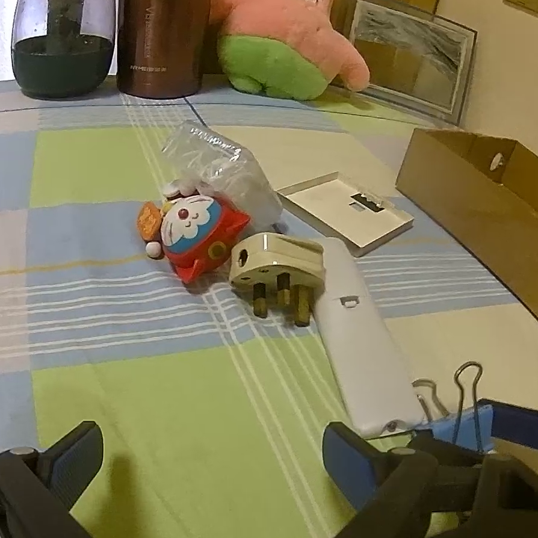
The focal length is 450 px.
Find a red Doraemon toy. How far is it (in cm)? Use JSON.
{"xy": [201, 229], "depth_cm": 23.7}
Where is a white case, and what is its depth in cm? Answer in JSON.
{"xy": [368, 362], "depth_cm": 22.2}
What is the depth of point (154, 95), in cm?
47.8
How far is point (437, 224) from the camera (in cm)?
35.5
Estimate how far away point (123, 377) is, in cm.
20.5
